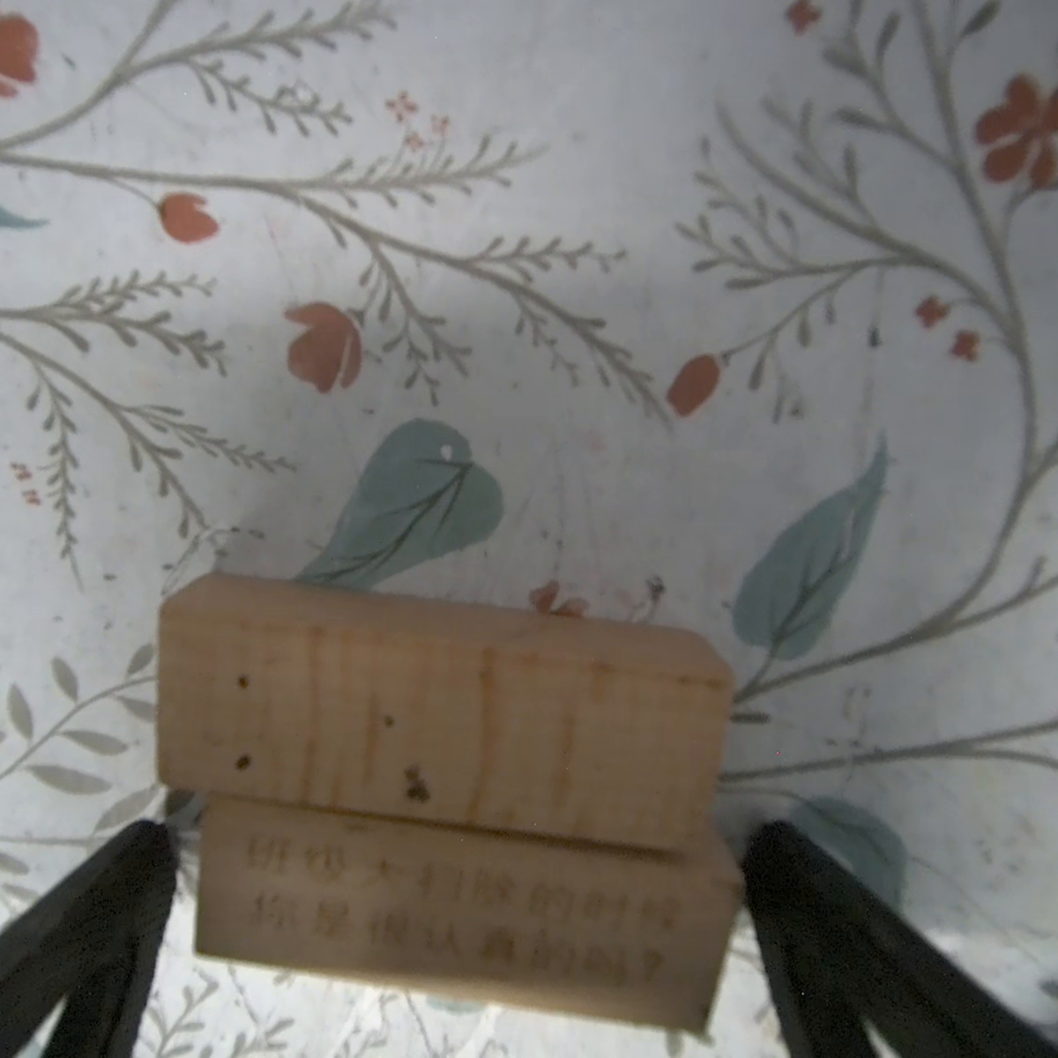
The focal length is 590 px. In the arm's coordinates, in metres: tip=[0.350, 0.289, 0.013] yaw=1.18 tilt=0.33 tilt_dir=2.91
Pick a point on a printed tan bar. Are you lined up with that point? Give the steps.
Printed tan bar: pixel (488, 718)
Spot straight below the gripper: (455, 854)
Gap right in the image ≈ 0.005 m
Gap up in the image ≈ 0.028 m
Image right, in the arm's axes = (cos(yaw), sin(yaw)) = (cos(1.18), sin(1.18)) = (0.381, 0.925)
Image up, in the arm's axes = (-sin(yaw), cos(yaw)) = (-0.925, 0.381)
Move = gap right × image right + gap up × image up = 0.005 × (0.381, 0.925) + 0.028 × (-0.925, 0.381) = (-0.024, 0.015) m
Target = tip + move = (0.350, 0.289) + (-0.024, 0.015) = (0.326, 0.304) m
Length of the move = √((-0.024)² + 0.015²) = 0.028 m
Lined up (within 0.02 m)? 0.028 ≥ 0.02, so no
